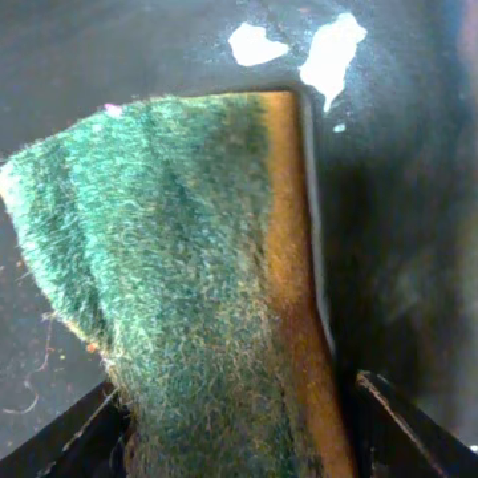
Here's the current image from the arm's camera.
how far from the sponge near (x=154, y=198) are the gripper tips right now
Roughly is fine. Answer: 5 centimeters, roughly.
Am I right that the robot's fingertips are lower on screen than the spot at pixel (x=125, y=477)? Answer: No.
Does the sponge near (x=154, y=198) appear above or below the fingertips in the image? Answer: In the image, the sponge near (x=154, y=198) is above the fingertips.
